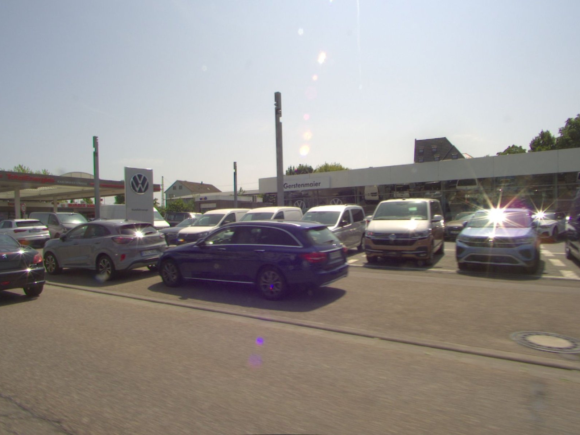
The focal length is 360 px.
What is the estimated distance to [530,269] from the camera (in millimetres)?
8656

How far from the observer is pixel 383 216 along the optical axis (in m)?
12.2

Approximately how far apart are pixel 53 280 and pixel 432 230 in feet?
31.4

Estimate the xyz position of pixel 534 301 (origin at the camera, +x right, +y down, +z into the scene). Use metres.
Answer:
(4.30, 1.43, 6.36)

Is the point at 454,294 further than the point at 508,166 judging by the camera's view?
No

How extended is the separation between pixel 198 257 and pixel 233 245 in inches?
34.2

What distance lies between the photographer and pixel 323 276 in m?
6.46

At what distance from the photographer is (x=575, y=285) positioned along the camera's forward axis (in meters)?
7.53

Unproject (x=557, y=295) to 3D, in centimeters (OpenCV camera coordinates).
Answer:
(502, 141, 680)

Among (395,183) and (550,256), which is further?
(395,183)

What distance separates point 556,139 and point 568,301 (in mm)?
62347

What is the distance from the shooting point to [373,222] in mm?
10974

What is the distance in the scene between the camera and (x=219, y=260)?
288 inches

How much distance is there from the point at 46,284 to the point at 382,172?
67.2 feet

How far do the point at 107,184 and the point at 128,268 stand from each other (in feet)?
117

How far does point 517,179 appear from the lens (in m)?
20.9

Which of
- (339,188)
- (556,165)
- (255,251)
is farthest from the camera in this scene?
(339,188)

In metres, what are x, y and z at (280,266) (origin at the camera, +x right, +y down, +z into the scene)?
(-0.19, 0.88, 6.60)

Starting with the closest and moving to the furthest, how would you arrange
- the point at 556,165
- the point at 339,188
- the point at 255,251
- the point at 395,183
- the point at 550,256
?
the point at 255,251 → the point at 550,256 → the point at 556,165 → the point at 395,183 → the point at 339,188

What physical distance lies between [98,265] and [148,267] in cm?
154

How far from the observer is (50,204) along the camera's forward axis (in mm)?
60498

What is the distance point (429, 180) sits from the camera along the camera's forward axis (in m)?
22.2

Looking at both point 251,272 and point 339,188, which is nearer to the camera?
point 251,272
